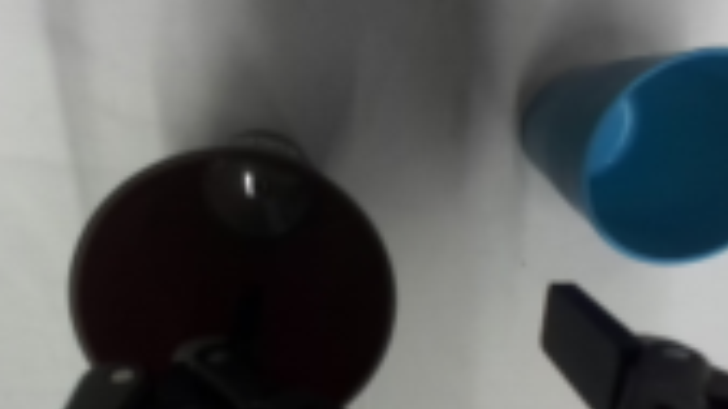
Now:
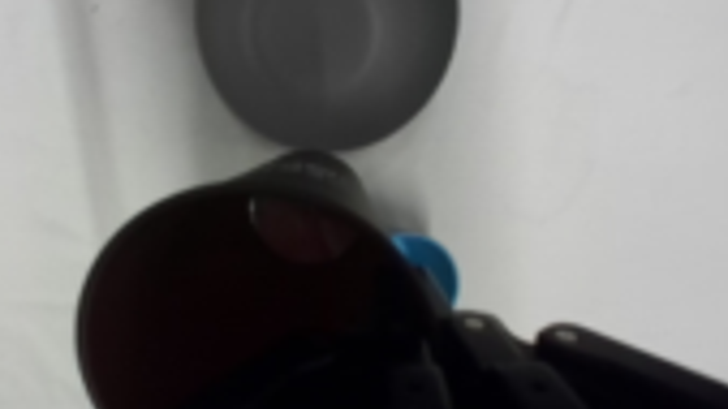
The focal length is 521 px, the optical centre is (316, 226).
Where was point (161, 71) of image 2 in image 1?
out of view
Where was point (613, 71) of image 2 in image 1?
out of view
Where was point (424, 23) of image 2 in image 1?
out of view
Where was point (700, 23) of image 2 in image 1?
out of view
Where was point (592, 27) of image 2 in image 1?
out of view
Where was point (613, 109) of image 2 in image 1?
out of view
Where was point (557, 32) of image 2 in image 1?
out of view
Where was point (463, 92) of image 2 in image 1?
out of view
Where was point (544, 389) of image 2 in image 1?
on the gripper
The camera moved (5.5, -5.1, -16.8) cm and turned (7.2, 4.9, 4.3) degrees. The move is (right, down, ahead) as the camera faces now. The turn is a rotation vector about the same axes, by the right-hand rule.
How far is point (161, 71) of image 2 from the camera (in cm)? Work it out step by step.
In image 1: out of view, so can't triangulate
Estimated depth ≈ 39.4 cm
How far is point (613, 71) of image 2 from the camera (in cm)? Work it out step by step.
In image 1: out of view, so can't triangulate
Estimated depth ≈ 43.4 cm
